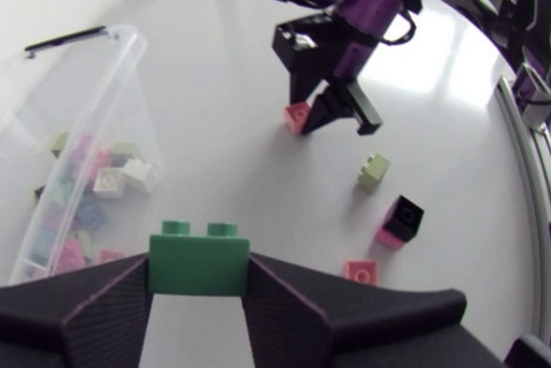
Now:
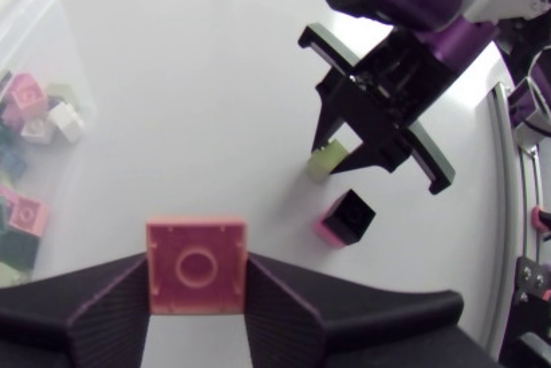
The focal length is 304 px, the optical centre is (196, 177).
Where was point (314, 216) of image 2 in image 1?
[376, 223]
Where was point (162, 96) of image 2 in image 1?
[222, 144]
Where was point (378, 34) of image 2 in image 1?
[391, 58]
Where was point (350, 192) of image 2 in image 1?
[400, 197]
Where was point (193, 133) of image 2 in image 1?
[257, 172]
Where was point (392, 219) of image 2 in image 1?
[437, 214]
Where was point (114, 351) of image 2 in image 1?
on the gripper
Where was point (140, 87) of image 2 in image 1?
[199, 139]
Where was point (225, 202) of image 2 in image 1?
[297, 226]
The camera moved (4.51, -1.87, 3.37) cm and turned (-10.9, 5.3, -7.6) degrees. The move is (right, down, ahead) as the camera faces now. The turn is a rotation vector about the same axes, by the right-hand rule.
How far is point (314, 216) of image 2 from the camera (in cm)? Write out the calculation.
In image 1: (376, 223)
Lens distortion: too large to triangulate
Estimated depth ≈ 26.4 cm
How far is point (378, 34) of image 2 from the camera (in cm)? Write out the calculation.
In image 1: (391, 58)
Lens distortion: too large to triangulate
Estimated depth ≈ 35.3 cm
